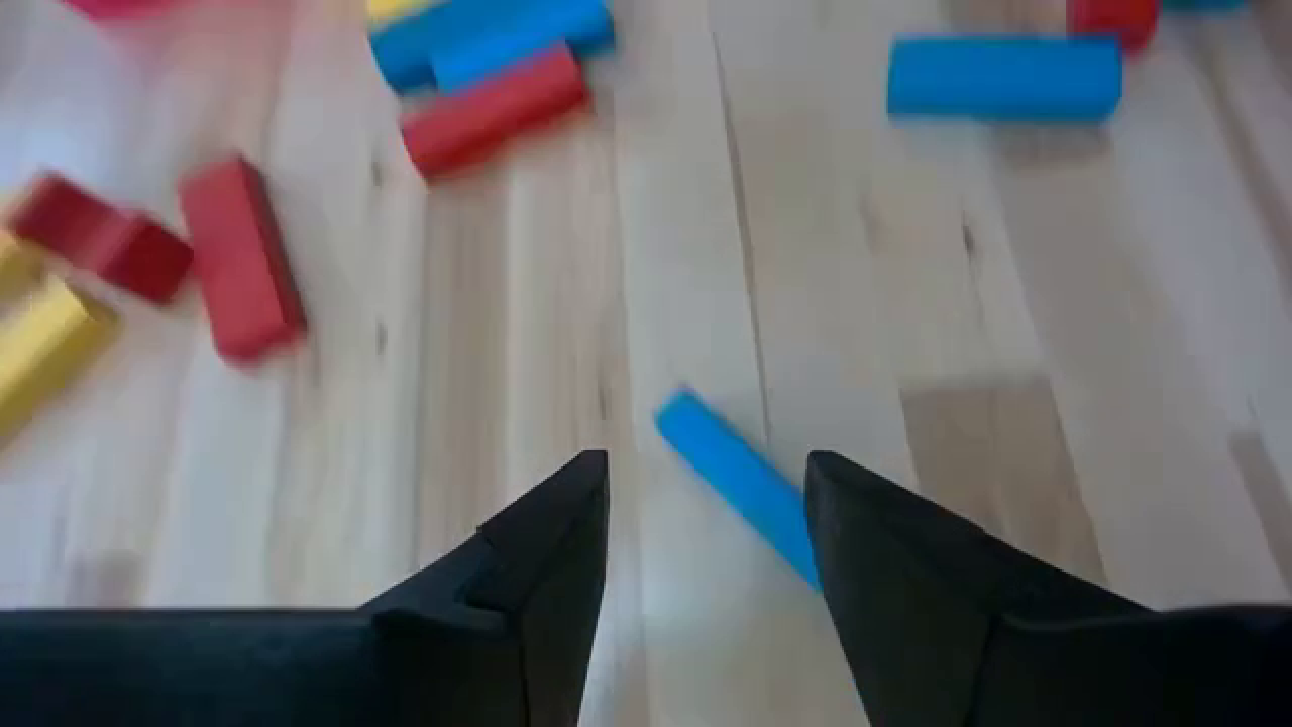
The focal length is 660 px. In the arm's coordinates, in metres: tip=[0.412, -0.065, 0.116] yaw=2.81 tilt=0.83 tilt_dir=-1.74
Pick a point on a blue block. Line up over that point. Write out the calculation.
Blue block: at (737, 487)
Where the gripper would land: (745, 580)
Offset right in the picture ≈ 0.000 m
Offset up in the picture ≈ 0.021 m
Picture right, in the arm's axes = (cos(yaw), sin(yaw)) = (cos(2.81), sin(2.81)) = (-0.946, 0.326)
Picture up, in the arm's axes = (-sin(yaw), cos(yaw)) = (-0.326, -0.946)
Move = offset right × picture right + offset up × picture up = 0.000 × (-0.946, 0.326) + 0.021 × (-0.326, -0.946) = (-0.007, -0.020) m
Goal = tip + move = (0.412, -0.065) + (-0.007, -0.020) = (0.405, -0.085) m
Distance to move = √((-0.007)² + (-0.020)²) = 0.021 m
Already lined up (within 0.02 m)? 0.021 ≥ 0.02, so no
